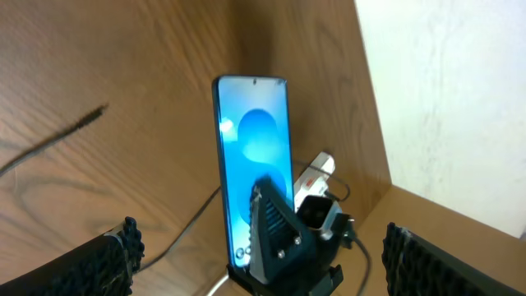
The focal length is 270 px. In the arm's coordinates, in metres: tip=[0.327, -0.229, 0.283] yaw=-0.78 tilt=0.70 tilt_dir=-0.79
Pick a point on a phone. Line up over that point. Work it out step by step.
Phone: at (251, 104)
Spot straight below the gripper: (96, 87)
Offset right in the image ≈ 0.082 m
Offset up in the image ≈ 0.008 m (measured in the arm's xy plane; from this camera angle, the point appears below the landing spot)
Image right, in the arm's axes = (cos(yaw), sin(yaw)) = (cos(-0.78), sin(-0.78)) = (0.711, -0.703)
Image up, in the arm's axes = (-sin(yaw), cos(yaw)) = (0.703, 0.711)
Move = offset right · image right + offset up · image up = 0.082 · (0.711, -0.703) + 0.008 · (0.703, 0.711) = (0.064, -0.052) m
Target = tip + move = (0.327, -0.229) + (0.064, -0.052) = (0.391, -0.281) m
Distance to move = √(0.064² + (-0.052)²) = 0.082 m
Already lined up (within 0.02 m)? 0.082 ≥ 0.02, so no
